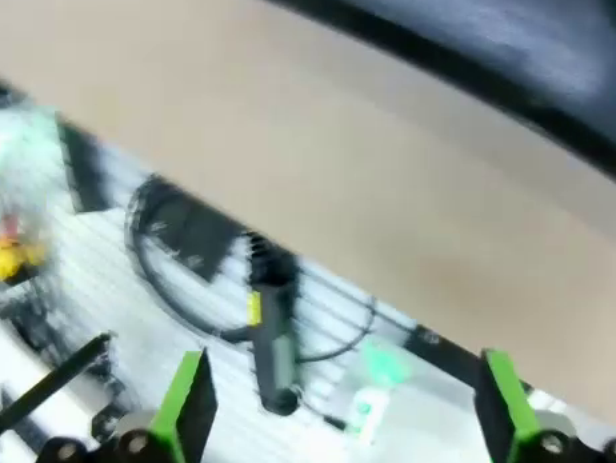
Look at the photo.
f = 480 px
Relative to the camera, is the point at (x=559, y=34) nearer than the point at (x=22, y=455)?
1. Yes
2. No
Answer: 1
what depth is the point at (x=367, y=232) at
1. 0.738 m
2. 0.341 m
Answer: 2
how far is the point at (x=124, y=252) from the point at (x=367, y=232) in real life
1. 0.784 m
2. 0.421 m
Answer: 2
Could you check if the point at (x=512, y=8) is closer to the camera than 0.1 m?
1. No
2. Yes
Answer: 1
